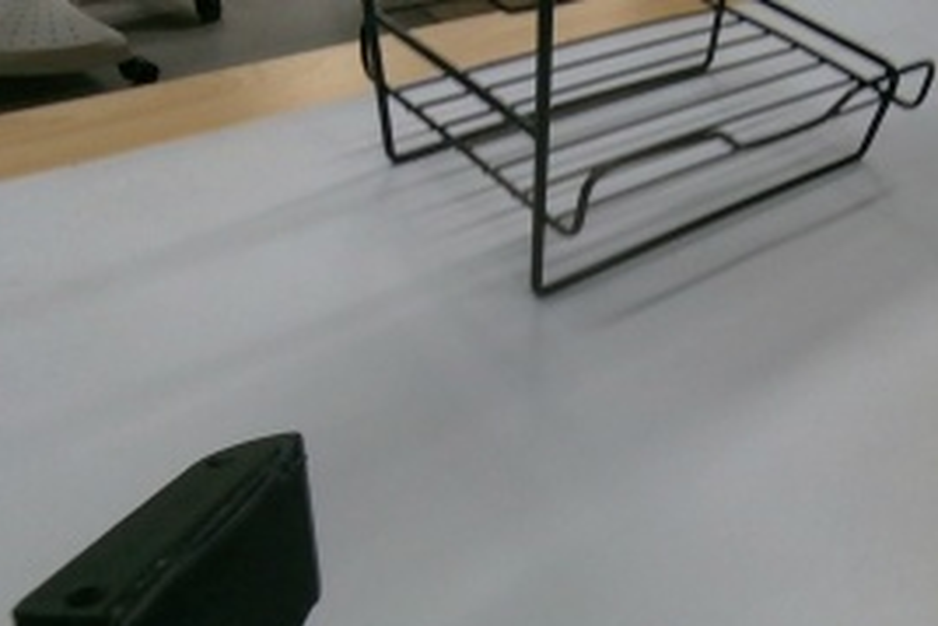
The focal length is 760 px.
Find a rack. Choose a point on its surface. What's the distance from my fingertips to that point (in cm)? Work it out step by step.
Where the fingertips would meet: pixel (636, 470), depth ≈ 11.4 cm
Rack: pixel (610, 124), depth ≈ 36.9 cm
Ahead = object depth - fingertip depth = 36.9 - 11.4 = 25.5 cm
Right of the fingertips ≈ 0.9 cm
Down from the fingertips ≈ -15.2 cm
Straight-line distance = √(ahead² + right² + down²) = √(25.5² + 0.9² + (-15.2)²) = 29.7 cm
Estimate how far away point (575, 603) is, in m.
0.20
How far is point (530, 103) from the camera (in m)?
0.38
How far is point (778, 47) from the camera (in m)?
0.45
